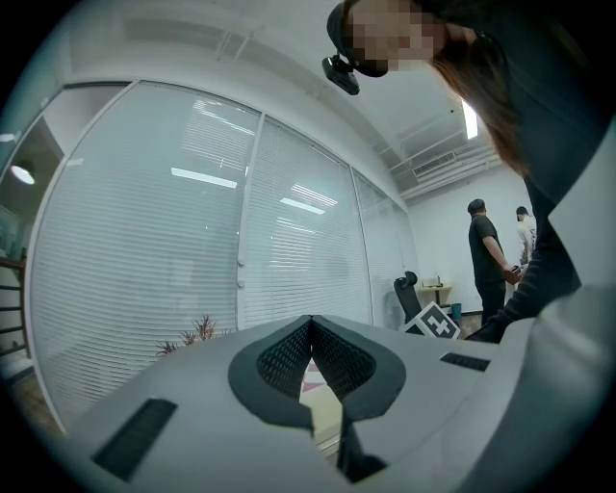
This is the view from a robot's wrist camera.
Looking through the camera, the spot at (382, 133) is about two hundred twenty-nine centimetres away.
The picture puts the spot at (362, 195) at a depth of one hundred sixty-one centimetres.
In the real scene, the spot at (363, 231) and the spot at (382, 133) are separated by two hundred forty-five centimetres, point to point.
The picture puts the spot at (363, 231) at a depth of one hundred forty-two centimetres.
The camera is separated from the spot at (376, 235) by one hundred sixty centimetres.
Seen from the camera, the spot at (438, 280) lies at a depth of two hundred thirty-two centimetres.
